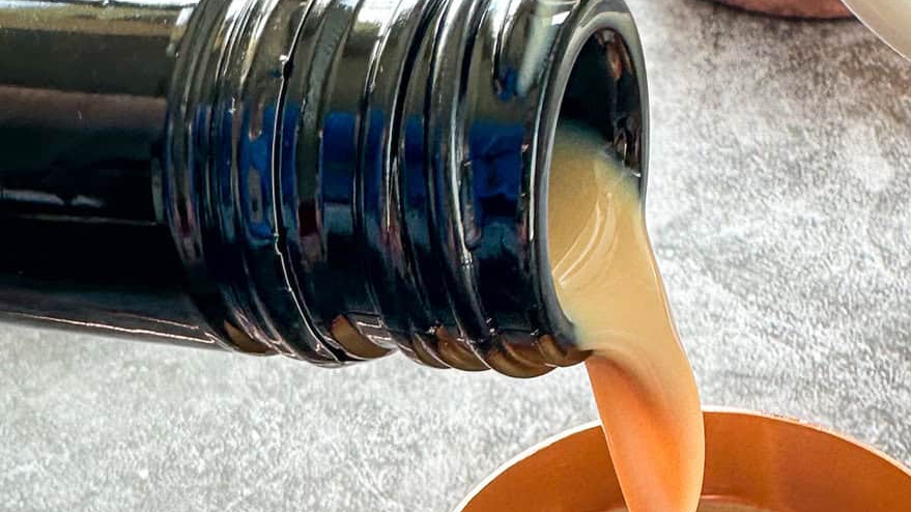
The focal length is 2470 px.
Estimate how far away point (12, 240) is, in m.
0.186
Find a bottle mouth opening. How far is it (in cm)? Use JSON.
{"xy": [596, 112], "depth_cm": 20.9}
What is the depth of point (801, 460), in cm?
25.3
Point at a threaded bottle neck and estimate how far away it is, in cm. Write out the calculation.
Position in the image: (388, 152)
Opposite edges: (173, 236), (639, 55)
Size in the image = sqrt((639 - 173)**2 + (236 - 55)**2) = 500 px
Real size ~ 3.7 cm
Distance from the camera = focal length * real size / size in the image = 2470 * 3.7 / 500 = 18.3 cm
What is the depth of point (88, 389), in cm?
29.1
